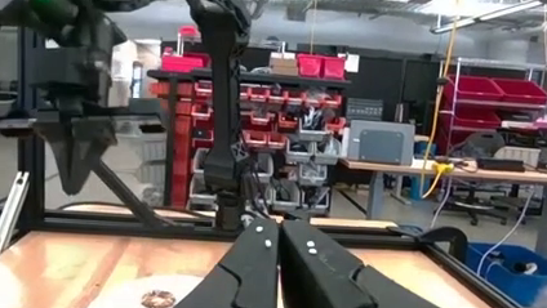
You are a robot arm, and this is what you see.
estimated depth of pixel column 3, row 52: 420.0 centimetres.
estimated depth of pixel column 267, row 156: 225.9 centimetres.
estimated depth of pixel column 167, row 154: 253.9 centimetres.
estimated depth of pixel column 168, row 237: 74.0 centimetres.
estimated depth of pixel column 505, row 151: 273.3 centimetres.
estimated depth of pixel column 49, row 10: 38.2 centimetres.
